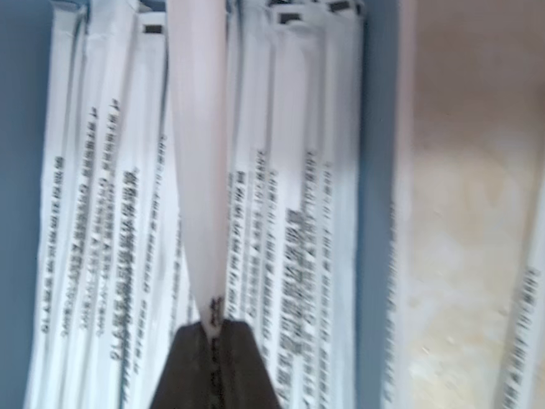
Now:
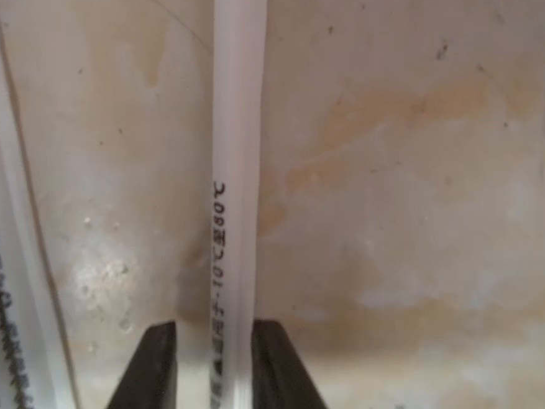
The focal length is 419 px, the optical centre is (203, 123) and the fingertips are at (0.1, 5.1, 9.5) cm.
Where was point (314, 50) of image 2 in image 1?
out of view
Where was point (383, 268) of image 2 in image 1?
out of view
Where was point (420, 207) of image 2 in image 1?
out of view
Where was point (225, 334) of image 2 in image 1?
[525, 359]
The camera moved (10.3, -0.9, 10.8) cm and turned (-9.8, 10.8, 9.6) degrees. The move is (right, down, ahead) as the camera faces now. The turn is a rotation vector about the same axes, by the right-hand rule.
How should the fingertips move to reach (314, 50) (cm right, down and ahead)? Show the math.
In image 1: out of view, so can't triangulate
Depth by eye ≈ 9.5 cm
Right of the camera ≈ 2.5 cm
Down from the camera ≈ -1.5 cm
Offset = (right, down, depth) − fingertips = (2.5, -1.5, 9.5) − (0.1, 5.1, 9.5) = (2.4, -6.6, 0.0) cm
Between the fingers? no
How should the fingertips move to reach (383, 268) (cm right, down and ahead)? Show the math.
In image 1: out of view, so can't triangulate
Depth by eye ≈ 10.3 cm
Right of the camera ≈ 4.4 cm
Down from the camera ≈ 3.3 cm
Offset = (right, down, depth) − fingertips = (4.4, 3.3, 10.3) − (0.1, 5.1, 9.5) = (4.3, -1.8, 0.8) cm
Between the fingers? no
